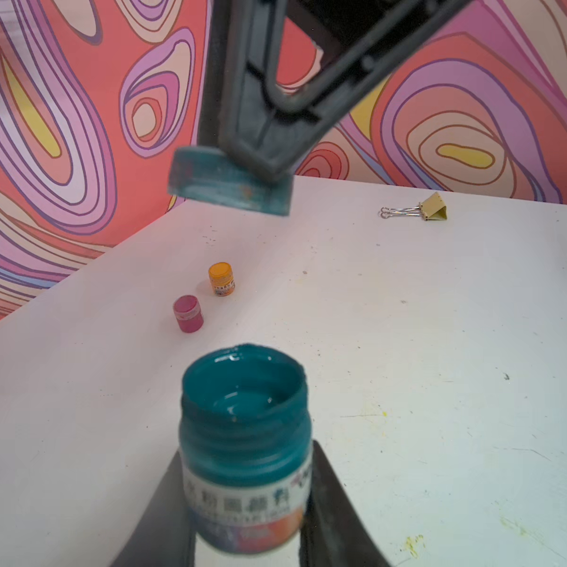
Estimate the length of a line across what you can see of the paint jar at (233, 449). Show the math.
Actual size ≈ 2.9 cm
Edge pixels: (180, 449), (311, 449)
Size in the image = 311 − 180 = 131 px
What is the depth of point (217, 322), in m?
0.42
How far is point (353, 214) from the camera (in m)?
0.58
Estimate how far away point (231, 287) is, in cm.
45.7
